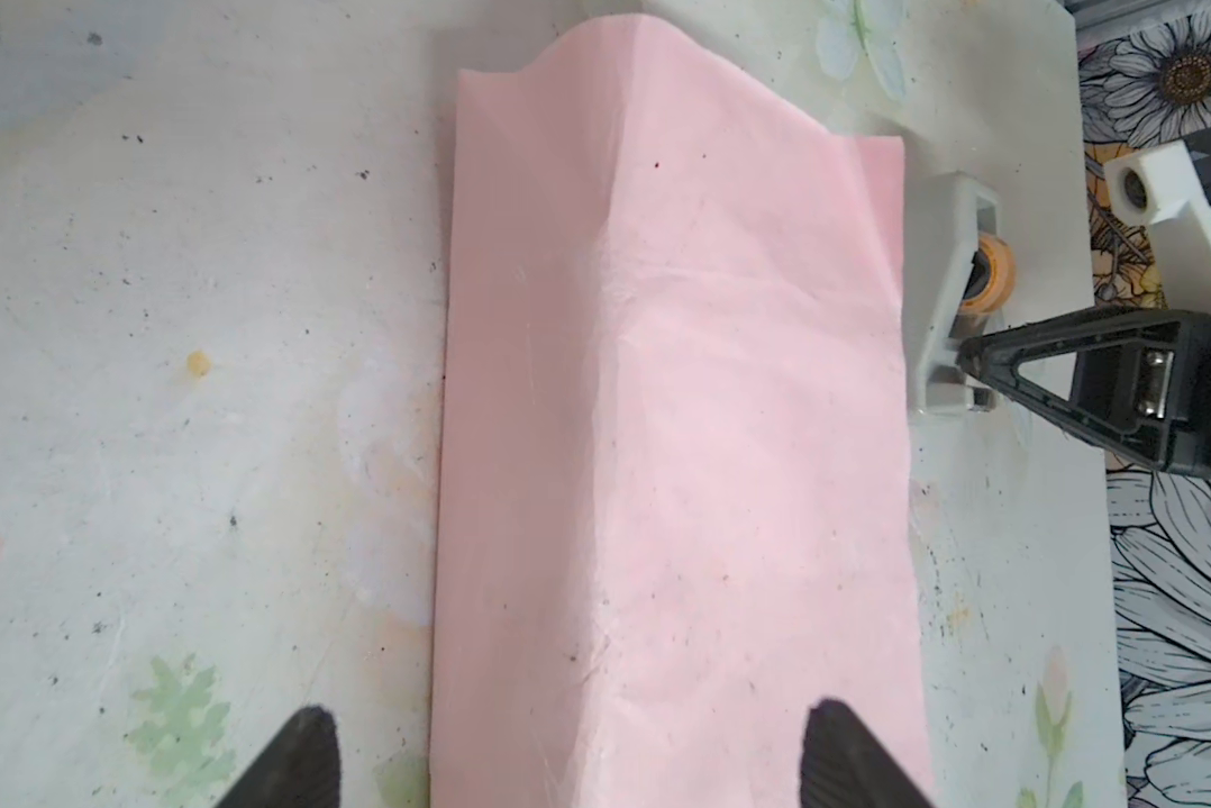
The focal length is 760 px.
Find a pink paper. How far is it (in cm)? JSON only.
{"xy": [673, 507], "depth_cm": 18.8}
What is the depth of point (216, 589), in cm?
19.3
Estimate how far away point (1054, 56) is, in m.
0.596
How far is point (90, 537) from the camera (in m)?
0.178
